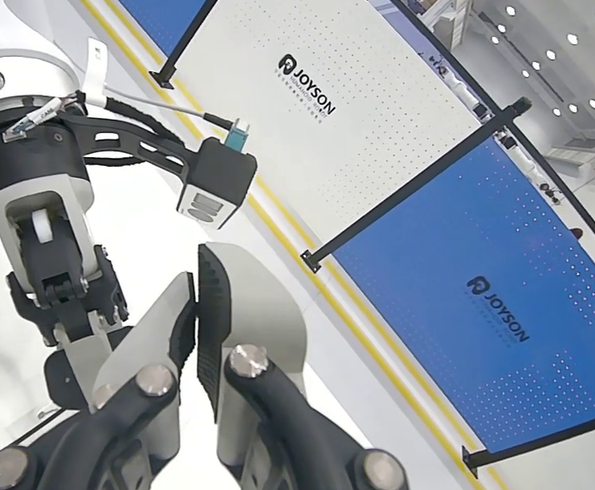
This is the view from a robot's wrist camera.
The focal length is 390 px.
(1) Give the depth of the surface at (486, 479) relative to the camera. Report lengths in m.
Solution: I'd estimate 2.33 m.
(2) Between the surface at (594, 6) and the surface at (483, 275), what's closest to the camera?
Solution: The surface at (483, 275), by the look of it.
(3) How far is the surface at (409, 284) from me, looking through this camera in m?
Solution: Looks like 1.93 m.
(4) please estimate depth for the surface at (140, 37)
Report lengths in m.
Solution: About 1.98 m from the camera.
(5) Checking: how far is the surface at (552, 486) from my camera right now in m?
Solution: Approximately 2.26 m.
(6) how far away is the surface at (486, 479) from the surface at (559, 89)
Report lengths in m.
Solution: Around 7.49 m, point to point.
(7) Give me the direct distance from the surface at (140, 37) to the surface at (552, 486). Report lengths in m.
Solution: That's roughly 3.25 m.
